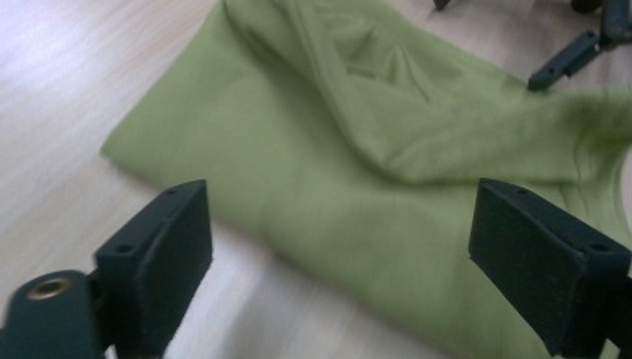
Looking through the camera, pixel (314, 160) is about 0.173 m away.
distance from pixel (214, 52) to pixel (519, 29) is roughly 0.234 m
From where the picture was taken, pixel (107, 162) is about 0.171 m away.
